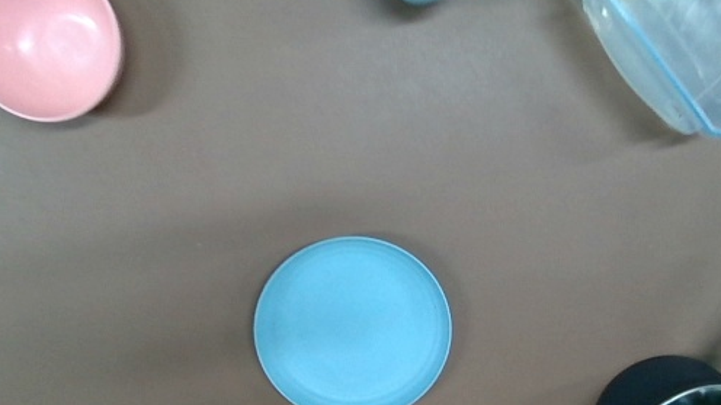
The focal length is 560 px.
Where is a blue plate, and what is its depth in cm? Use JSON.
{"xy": [353, 320], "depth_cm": 59.3}
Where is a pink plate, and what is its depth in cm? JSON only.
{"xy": [37, 37], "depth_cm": 50.7}
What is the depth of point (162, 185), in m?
0.555
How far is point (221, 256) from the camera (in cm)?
57.5
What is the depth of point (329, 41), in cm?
52.3
